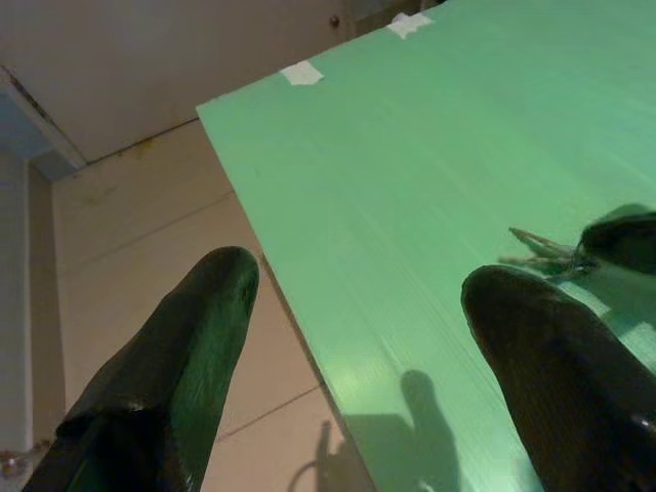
**Question:** Quick one: depth of the keys at 538,247 in m? Answer in JSON.
**Answer:** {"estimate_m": 0.258}

**Question:** camera to pixel 437,274 distance pls
Use m. Answer in JSON.
**Answer:** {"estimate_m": 0.259}

**Question:** Between pixel 627,310 and pixel 404,141, which is further from where the shot was taken? Answer in JSON.
**Answer:** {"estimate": "pixel 404,141"}

